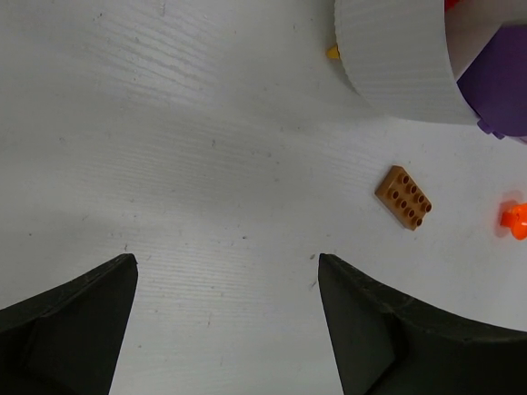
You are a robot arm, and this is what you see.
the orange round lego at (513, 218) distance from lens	0.408 m.
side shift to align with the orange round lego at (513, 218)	Right: 0.326 m.
